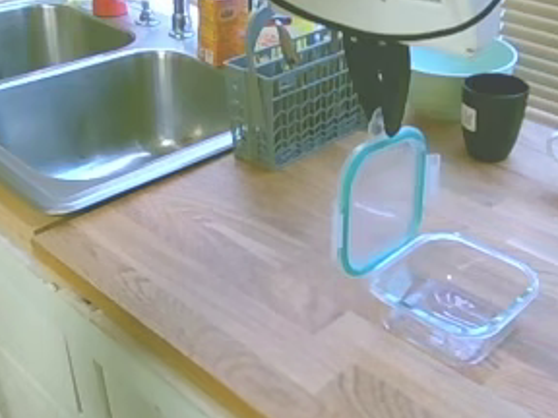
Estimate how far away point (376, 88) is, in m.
0.630
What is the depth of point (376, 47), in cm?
60.0
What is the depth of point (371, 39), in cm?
60.2
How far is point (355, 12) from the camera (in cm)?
58.3
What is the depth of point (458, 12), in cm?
52.5
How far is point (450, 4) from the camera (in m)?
0.526
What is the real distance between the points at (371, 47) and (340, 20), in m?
0.033
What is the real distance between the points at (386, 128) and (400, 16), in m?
0.117
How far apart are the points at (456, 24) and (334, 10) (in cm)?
10.9
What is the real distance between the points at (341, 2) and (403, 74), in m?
0.078
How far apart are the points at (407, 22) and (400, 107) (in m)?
0.098
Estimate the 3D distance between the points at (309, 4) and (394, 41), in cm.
7.8
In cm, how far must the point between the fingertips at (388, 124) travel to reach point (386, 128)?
1.2
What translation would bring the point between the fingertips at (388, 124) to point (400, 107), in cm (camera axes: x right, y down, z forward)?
0.8, -1.3, -1.9
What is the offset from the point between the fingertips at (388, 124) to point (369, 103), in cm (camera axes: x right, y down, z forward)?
-1.7, -1.7, -1.6
